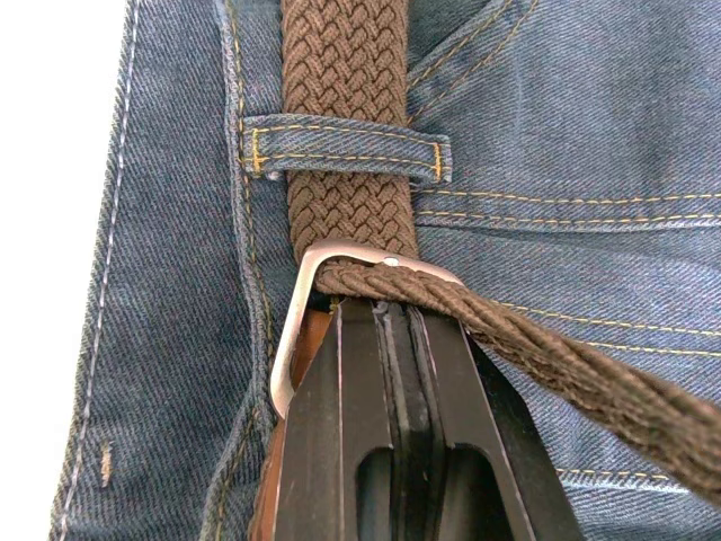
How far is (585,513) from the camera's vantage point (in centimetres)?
10.1

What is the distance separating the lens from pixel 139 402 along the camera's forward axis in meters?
0.090

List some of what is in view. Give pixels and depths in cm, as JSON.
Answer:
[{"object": "braided belt", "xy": [347, 88], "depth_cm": 9.9}, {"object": "buckle", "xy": [295, 328], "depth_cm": 8.5}]

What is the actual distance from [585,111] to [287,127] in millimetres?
81

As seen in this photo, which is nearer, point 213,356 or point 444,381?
point 444,381

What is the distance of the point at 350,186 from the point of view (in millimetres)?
99

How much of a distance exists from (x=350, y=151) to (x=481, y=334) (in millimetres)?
49

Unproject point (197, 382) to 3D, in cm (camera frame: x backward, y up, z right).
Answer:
(-9.4, -2.5, -3.4)

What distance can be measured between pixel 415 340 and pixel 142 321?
59 mm

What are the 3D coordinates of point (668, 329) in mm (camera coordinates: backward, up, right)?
(-109, -16, 78)

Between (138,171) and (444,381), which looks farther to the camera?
(138,171)

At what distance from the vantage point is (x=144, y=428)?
90 millimetres

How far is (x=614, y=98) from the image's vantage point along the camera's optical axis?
0.398 ft

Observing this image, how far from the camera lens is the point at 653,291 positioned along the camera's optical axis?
11.1 cm

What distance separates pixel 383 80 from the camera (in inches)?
3.98

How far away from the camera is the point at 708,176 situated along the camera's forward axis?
0.114 meters
